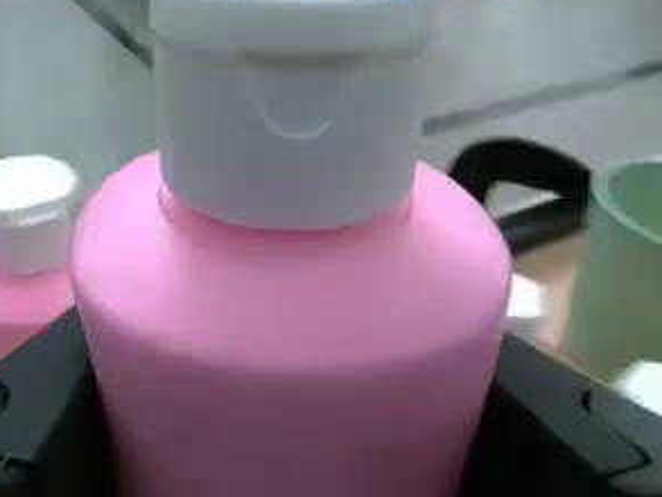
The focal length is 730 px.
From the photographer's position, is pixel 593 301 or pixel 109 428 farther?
pixel 593 301

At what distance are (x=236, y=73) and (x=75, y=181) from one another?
0.15 meters

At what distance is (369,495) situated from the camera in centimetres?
7.5

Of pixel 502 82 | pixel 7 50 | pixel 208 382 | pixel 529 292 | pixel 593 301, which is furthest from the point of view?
pixel 502 82

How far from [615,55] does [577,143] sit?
2.982 ft

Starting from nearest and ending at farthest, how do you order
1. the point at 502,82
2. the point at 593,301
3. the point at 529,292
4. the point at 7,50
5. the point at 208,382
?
the point at 208,382, the point at 529,292, the point at 593,301, the point at 7,50, the point at 502,82

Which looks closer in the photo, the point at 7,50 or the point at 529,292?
the point at 529,292

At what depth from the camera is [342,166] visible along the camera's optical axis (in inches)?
2.62

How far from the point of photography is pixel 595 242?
0.35 m

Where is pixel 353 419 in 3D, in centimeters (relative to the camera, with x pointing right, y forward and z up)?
(0.2, 6.9, -1.5)

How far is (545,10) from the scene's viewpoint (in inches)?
143.14

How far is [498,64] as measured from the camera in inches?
119.38

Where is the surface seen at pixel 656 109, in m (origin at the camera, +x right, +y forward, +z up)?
(1.155, 2.870, 0.510)

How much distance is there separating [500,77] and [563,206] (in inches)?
100.05

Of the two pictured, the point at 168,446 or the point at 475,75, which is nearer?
the point at 168,446

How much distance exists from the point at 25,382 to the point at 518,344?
5.5cm

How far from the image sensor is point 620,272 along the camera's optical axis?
33.8 cm

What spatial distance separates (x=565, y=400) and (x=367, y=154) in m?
0.03

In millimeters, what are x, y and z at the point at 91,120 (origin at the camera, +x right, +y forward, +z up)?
(-772, 2255, 411)

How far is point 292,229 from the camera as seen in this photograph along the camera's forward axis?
0.07 m

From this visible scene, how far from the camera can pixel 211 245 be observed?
69 millimetres

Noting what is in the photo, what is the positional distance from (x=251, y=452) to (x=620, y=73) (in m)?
3.32

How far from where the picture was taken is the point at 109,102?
2.36 meters
